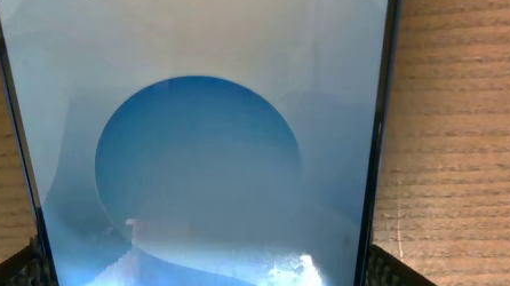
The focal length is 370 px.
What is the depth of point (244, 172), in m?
0.081
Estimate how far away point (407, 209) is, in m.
0.091
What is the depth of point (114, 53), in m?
0.074
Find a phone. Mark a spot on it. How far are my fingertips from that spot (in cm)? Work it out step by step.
Where the fingertips would meet: at (204, 266), depth ≈ 9.5 cm
Phone: at (196, 41), depth ≈ 7.3 cm
Forward = object depth − fingertip depth = 7.3 − 9.5 = -2.2 cm
Right of the fingertips ≈ -0.1 cm
Down from the fingertips ≈ -5.2 cm
Straight-line distance = √(forward² + right² + down²) = √((-2.2)² + (-0.1)² + (-5.2)²) = 5.6 cm
